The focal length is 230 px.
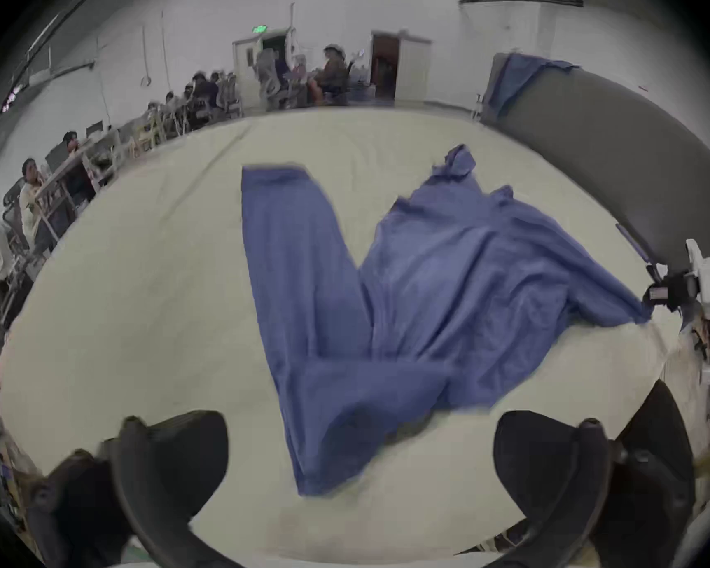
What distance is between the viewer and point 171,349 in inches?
7.35

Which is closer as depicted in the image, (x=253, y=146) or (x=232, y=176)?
(x=232, y=176)

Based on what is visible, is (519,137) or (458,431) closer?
(458,431)

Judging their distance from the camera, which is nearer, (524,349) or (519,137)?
(524,349)

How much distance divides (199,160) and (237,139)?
0.165 meters

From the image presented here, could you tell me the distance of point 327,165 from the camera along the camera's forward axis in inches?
17.40

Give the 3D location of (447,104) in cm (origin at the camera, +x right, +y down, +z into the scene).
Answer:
(281.5, -566.5, 557.6)

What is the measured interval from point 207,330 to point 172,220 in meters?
0.277

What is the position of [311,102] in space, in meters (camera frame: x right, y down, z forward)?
(-0.741, -3.063, 3.165)

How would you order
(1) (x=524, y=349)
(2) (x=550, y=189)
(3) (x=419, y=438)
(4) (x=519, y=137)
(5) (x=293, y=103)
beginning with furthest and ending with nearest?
(5) (x=293, y=103), (4) (x=519, y=137), (2) (x=550, y=189), (1) (x=524, y=349), (3) (x=419, y=438)

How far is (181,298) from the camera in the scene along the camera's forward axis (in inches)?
8.98

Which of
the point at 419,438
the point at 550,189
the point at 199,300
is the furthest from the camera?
the point at 550,189

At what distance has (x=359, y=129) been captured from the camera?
0.655 m

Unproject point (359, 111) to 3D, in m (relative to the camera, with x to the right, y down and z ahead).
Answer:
(0.017, -0.812, 0.917)

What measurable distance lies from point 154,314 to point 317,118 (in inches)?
36.45

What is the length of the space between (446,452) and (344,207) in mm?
324

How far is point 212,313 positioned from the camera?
0.217m

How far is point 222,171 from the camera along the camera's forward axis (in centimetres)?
44.9

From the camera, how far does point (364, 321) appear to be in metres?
0.209

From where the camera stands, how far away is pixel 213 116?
3.140 metres

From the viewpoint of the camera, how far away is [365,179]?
0.402m

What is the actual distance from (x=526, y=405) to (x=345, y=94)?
16.047 ft

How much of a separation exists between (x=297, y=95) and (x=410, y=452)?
4.322 metres
